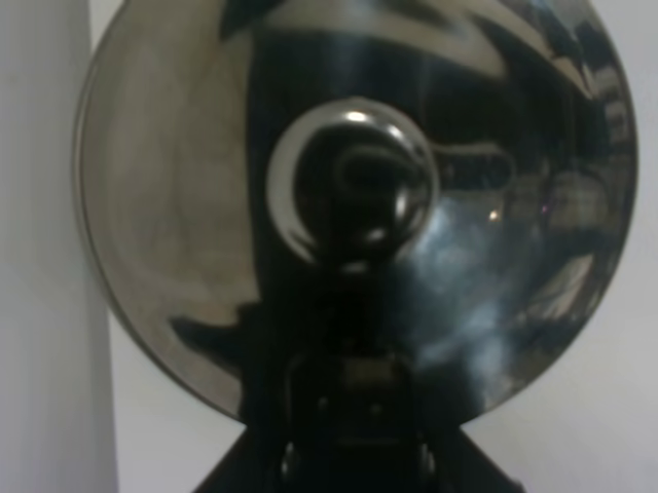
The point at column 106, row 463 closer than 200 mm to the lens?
No

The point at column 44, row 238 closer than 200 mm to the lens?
No

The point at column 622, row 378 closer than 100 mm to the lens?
No

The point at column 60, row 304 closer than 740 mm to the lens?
Yes

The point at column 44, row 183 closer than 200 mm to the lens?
No

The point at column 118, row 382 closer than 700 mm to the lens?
Yes

